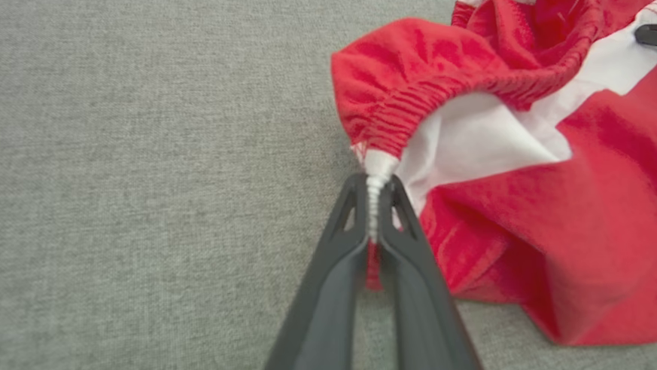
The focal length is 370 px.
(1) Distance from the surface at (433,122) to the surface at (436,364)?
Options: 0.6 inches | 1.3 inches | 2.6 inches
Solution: 2.6 inches
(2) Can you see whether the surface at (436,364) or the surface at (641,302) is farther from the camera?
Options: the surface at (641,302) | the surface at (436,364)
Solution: the surface at (641,302)
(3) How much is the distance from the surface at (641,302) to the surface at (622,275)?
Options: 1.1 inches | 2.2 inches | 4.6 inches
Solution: 1.1 inches
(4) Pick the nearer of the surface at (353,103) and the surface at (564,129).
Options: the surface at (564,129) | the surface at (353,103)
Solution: the surface at (353,103)
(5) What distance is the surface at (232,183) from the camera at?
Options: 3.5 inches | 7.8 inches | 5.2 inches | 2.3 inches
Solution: 5.2 inches
